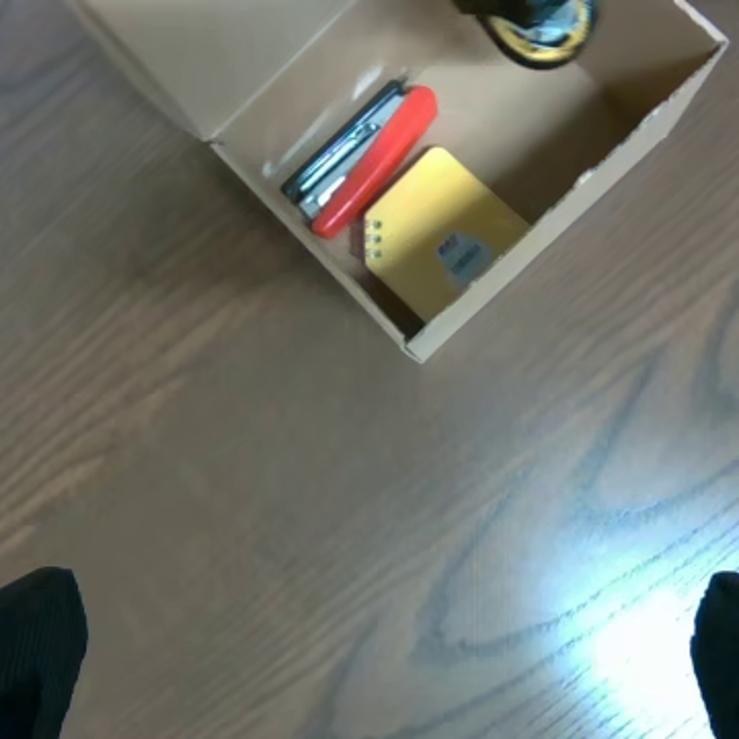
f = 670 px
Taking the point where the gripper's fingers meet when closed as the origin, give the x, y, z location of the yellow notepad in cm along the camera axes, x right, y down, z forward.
(3.6, -11.5, 28.3)
